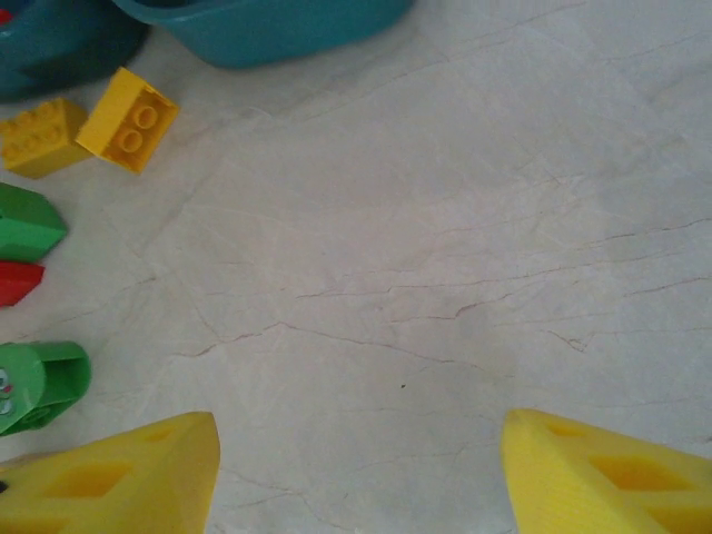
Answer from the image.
Prompt: Image-frame direction for moving the teal tub at (x=236, y=33) into line with the gripper: left or right?
Options: right | left
Response: right

Prompt: On the screen, to get to the teal tub at (x=236, y=33), which vertical direction does the hollow green brick at (x=33, y=227) need to take?
Options: up | down
Response: up

Prompt: Which horizontal direction in the frame leads the teal tub at (x=236, y=33) to the hollow green brick at (x=33, y=227)?
Options: left | right
Response: left

